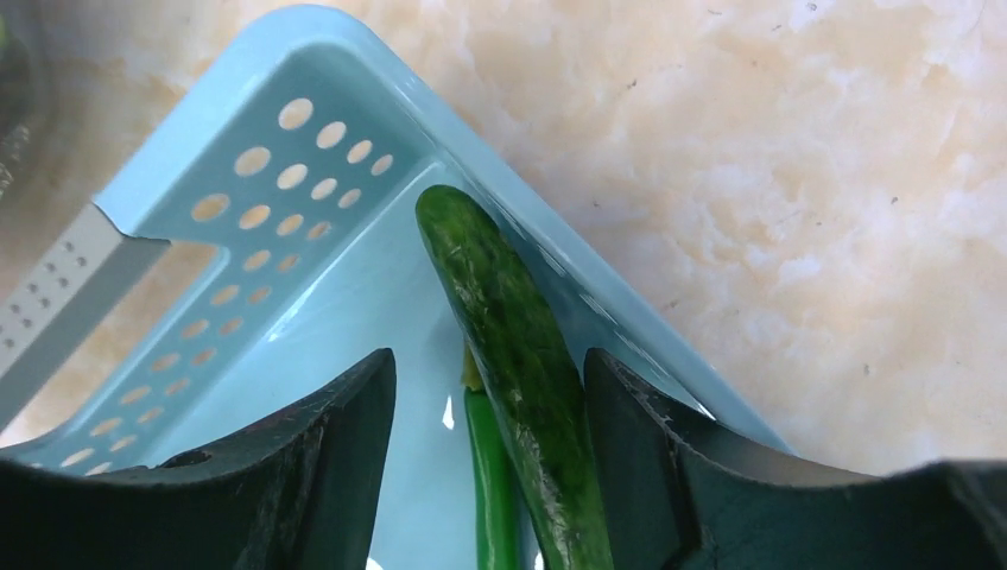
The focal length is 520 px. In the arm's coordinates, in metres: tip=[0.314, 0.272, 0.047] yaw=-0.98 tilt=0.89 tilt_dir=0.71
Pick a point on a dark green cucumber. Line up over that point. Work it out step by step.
Dark green cucumber: at (498, 302)
Where the gripper would land: (490, 359)
Offset right in the image ≈ 0.004 m
Offset up in the image ≈ 0.017 m
Image right, in the arm's axes = (cos(yaw), sin(yaw)) = (cos(-0.98), sin(-0.98)) = (0.557, -0.830)
Image up, in the arm's axes = (-sin(yaw), cos(yaw)) = (0.830, 0.557)
Move = offset right * image right + offset up * image up = 0.004 * (0.557, -0.830) + 0.017 * (0.830, 0.557) = (0.016, 0.006) m
New position = tip + move = (0.314, 0.272) + (0.016, 0.006) = (0.330, 0.278) m
Distance to move = sqrt(0.016^2 + 0.006^2) = 0.017 m
Lined up before the move (within 0.02 m)? 0.017 < 0.02, so yes
